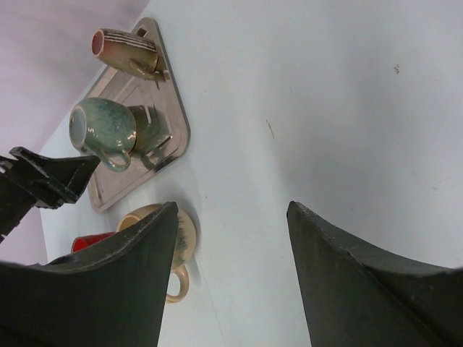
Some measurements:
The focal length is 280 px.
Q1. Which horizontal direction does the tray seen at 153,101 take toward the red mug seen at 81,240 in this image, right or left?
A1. Left.

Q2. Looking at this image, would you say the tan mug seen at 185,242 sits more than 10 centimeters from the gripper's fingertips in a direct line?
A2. Yes.

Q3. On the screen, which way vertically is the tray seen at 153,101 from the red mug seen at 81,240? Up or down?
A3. Up.

